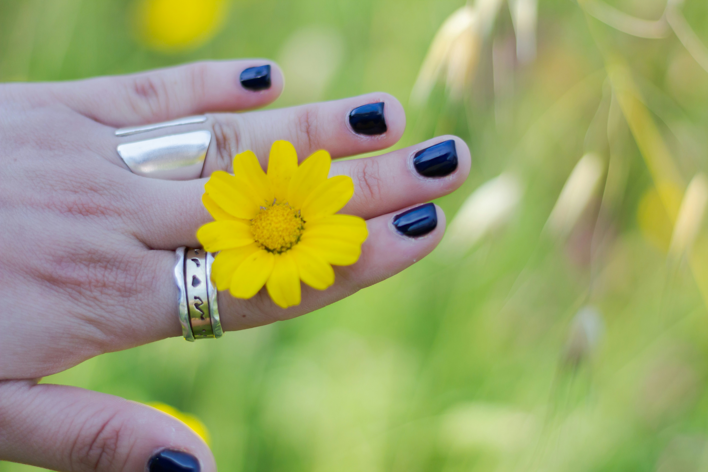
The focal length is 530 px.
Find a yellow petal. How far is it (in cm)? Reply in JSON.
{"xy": [333, 250], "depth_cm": 11.1}
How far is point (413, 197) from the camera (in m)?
0.132
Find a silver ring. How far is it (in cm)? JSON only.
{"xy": [166, 150], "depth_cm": 14.1}
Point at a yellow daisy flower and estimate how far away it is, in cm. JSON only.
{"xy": [279, 224], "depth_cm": 11.9}
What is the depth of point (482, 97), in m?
0.155
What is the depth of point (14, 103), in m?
0.148
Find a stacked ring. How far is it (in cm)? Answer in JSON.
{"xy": [197, 294], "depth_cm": 12.3}
